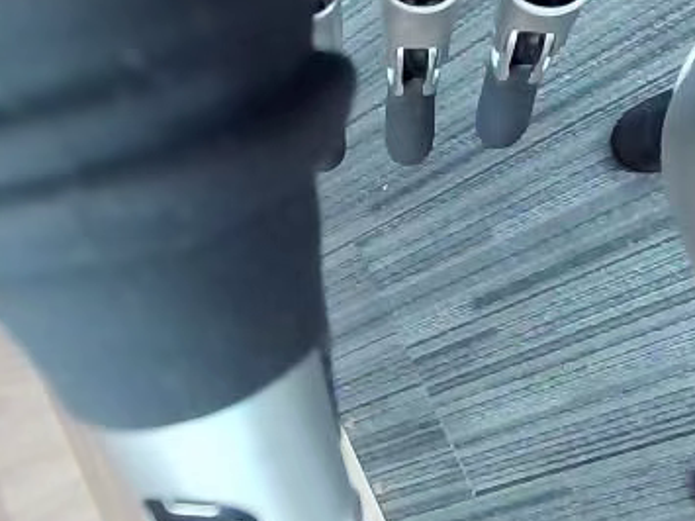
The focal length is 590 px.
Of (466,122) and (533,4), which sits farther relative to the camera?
(466,122)

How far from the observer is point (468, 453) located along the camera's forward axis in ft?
2.17

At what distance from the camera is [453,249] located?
646mm

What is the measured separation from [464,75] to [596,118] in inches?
5.36

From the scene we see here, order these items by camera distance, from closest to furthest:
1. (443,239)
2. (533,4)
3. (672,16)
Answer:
(533,4), (672,16), (443,239)

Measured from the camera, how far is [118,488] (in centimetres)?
76.2

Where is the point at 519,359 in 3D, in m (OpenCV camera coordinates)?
(0.183, 0.106, 0.630)

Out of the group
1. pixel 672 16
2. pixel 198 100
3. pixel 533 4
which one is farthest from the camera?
pixel 672 16

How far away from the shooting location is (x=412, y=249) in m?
0.66

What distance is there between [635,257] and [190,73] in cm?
60.9

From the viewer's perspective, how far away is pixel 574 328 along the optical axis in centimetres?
60.5

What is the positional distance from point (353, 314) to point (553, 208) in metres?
0.25

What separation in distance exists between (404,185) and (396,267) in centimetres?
9.2

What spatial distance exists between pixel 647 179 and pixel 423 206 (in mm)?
218

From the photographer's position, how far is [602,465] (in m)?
0.61

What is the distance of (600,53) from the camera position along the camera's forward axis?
0.57 meters

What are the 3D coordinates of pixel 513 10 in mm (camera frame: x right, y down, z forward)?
(33, -49, 120)

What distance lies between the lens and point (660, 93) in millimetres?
551

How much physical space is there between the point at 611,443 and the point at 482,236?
0.25 m

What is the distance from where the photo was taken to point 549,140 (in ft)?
1.96

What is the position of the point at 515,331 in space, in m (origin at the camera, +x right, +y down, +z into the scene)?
(0.178, 0.076, 0.628)

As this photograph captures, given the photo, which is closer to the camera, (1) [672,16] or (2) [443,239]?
(1) [672,16]

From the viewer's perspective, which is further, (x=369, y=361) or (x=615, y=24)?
(x=369, y=361)
